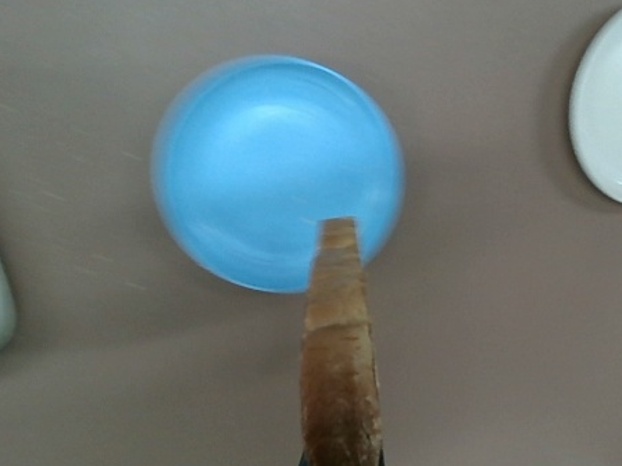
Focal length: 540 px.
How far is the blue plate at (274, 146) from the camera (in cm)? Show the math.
Actual size ~ 20.5 cm
Edge pixels: (166, 222), (388, 120)
Size in the image = sqrt((388 - 166)**2 + (222 - 120)**2) = 244 px
Depth = focal length * actual size / size in the image = 540 * 20.5 / 244 = 45.4 cm
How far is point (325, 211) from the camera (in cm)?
48.6
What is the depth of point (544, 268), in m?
0.56
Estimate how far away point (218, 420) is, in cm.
53.7
